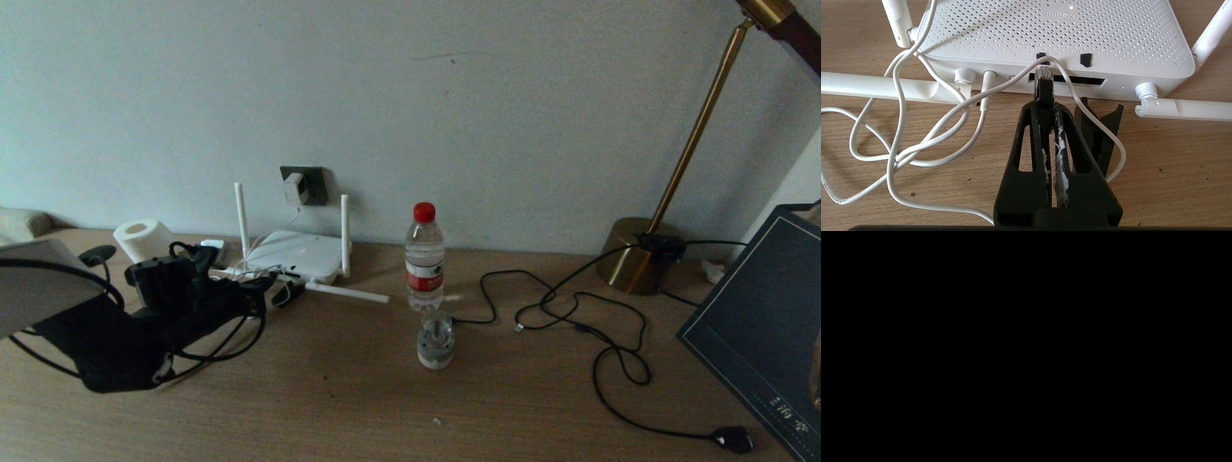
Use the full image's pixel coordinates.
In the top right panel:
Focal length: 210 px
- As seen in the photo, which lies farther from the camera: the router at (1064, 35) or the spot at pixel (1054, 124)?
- As for the router at (1064, 35) and the spot at pixel (1054, 124), the farther away is the router at (1064, 35).
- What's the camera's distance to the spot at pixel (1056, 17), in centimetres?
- From the lens, the spot at pixel (1056, 17) is about 18 centimetres away.
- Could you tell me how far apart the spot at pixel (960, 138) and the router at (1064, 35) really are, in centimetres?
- The vector from the spot at pixel (960, 138) to the router at (1064, 35) has a length of 12 centimetres.
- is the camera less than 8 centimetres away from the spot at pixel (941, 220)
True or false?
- false
